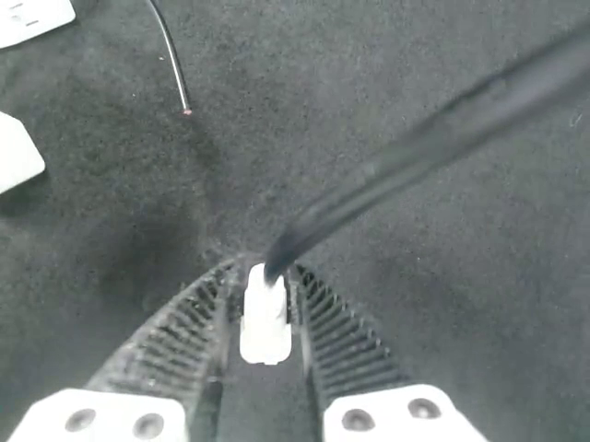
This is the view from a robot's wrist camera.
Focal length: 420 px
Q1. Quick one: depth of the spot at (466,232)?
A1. It's roughly 8.8 inches from the lens.

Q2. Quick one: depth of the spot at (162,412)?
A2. It's roughly 2.9 inches from the lens.

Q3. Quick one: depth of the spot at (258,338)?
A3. It's roughly 4.7 inches from the lens.

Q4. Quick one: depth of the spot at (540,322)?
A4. It's roughly 8.8 inches from the lens.

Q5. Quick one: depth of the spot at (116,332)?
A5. It's roughly 8.1 inches from the lens.

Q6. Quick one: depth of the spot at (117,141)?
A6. It's roughly 8.3 inches from the lens.

